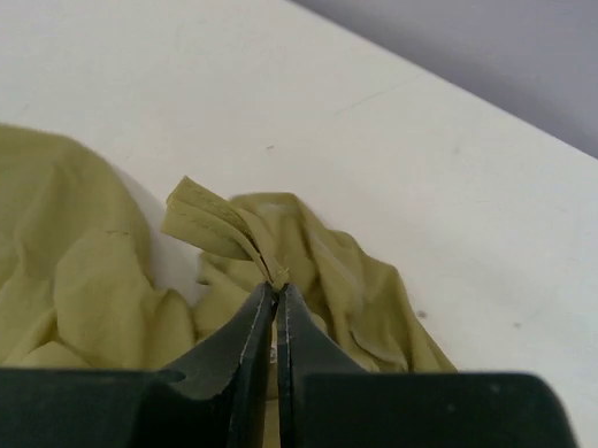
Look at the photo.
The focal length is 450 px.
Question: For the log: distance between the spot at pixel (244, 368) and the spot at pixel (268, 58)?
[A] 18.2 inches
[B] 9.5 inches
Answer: A

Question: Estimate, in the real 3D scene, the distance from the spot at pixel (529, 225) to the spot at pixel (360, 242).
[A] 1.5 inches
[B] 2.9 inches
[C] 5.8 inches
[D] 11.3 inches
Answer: C

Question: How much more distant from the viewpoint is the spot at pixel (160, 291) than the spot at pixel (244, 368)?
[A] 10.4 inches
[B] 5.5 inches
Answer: A

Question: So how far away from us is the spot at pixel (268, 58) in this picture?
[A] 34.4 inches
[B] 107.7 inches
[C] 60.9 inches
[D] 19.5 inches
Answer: D

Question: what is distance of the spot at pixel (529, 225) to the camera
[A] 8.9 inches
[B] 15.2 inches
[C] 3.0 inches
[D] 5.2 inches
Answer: B

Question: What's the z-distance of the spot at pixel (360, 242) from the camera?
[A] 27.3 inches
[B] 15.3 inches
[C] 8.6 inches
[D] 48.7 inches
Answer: B

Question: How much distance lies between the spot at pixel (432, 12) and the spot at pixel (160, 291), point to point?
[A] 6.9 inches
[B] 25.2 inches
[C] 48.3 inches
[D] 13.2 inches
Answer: D

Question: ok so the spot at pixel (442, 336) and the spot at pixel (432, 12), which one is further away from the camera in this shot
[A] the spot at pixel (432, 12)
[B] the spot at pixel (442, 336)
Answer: A

